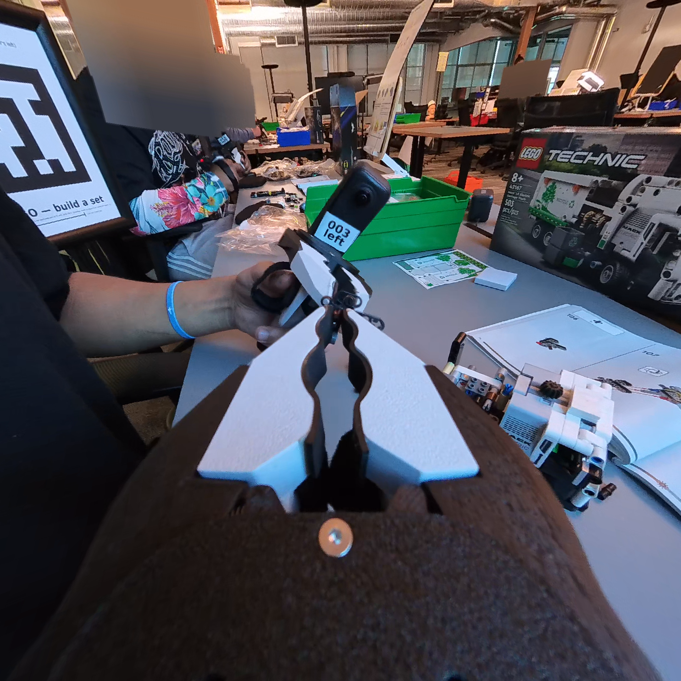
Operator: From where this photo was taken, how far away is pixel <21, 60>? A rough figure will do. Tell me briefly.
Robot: Relative to the camera, pixel <21, 60> sits at a depth of 42 cm.
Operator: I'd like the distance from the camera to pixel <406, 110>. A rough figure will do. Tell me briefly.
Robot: In camera coordinates, pixel <406, 110> has a depth of 491 cm.
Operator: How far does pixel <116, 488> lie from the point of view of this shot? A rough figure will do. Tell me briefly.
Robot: The z-distance from the camera to pixel <116, 488> is 26 cm.
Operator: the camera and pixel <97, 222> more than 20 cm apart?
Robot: Yes
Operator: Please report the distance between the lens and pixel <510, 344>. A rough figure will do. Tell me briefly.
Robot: The range from the camera to pixel <510, 344> is 34 cm.
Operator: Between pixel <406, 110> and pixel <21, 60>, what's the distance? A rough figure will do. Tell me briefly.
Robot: The actual distance between pixel <406, 110> and pixel <21, 60> is close to 595 cm.
